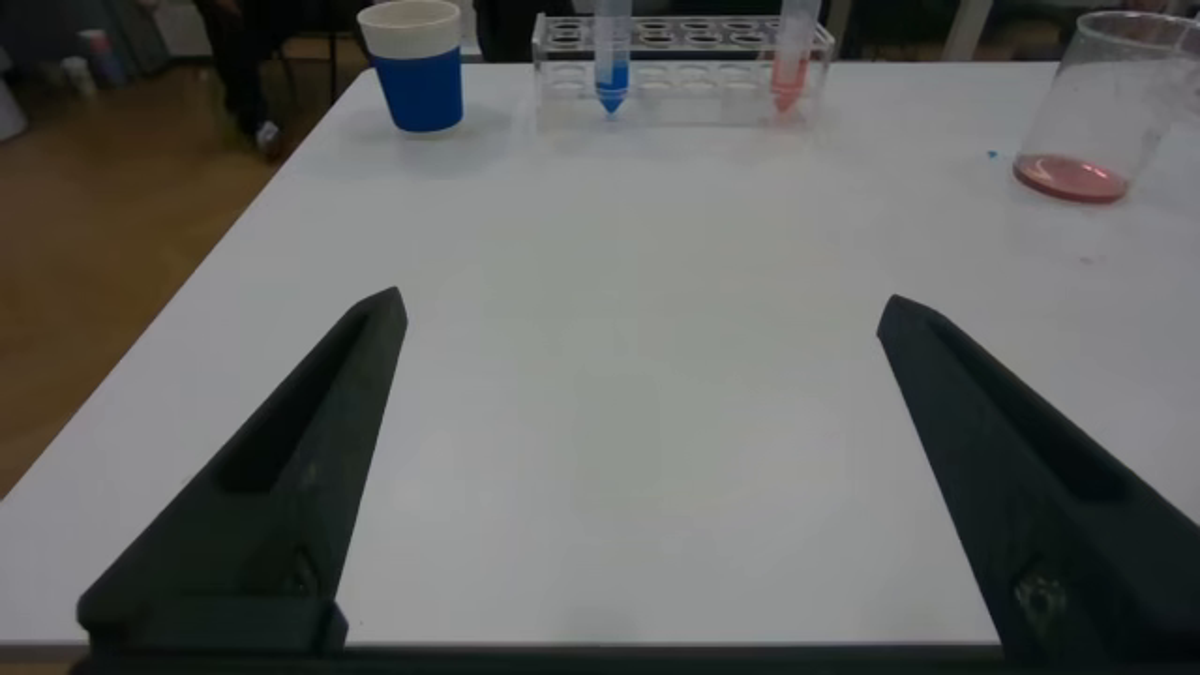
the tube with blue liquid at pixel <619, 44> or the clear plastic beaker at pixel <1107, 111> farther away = The tube with blue liquid
